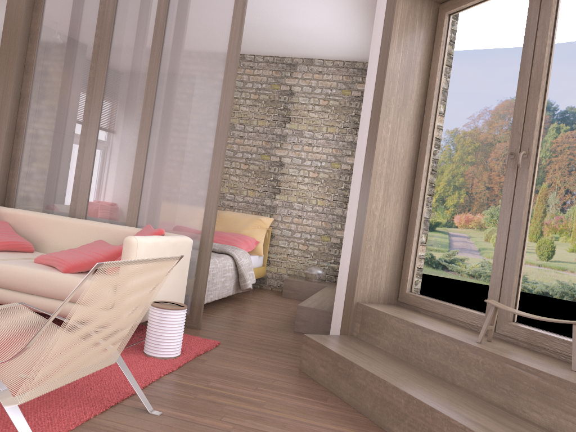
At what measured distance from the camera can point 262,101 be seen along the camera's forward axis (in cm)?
702

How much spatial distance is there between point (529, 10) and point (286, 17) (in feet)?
10.3

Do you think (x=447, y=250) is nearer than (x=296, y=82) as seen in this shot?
Yes

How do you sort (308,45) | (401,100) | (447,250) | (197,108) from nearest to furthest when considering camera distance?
1. (447,250)
2. (401,100)
3. (197,108)
4. (308,45)

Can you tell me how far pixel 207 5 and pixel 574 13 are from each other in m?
2.76

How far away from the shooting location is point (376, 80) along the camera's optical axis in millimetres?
3669

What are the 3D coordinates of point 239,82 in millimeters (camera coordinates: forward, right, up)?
(7112, -686, 1905)

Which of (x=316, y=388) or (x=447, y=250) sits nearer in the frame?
(x=316, y=388)

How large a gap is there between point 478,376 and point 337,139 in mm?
4599

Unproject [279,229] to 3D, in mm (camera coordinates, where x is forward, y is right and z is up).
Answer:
(6891, -113, -190)

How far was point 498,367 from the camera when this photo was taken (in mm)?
2463

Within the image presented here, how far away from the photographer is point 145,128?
168 inches

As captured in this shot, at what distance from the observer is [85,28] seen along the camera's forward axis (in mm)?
4567

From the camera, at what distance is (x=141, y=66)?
14.3ft

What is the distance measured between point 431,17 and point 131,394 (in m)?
3.26

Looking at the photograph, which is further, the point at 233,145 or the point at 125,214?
the point at 233,145

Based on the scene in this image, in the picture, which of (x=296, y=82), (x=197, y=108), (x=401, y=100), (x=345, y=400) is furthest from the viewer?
(x=296, y=82)

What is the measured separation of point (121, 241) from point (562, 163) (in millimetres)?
3145

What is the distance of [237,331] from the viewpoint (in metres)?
4.22

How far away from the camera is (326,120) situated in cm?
680

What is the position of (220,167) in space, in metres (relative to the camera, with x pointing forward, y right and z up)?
(4.10, -0.56, 0.40)

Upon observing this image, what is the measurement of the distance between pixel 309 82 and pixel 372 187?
12.2ft

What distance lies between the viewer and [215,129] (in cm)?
414
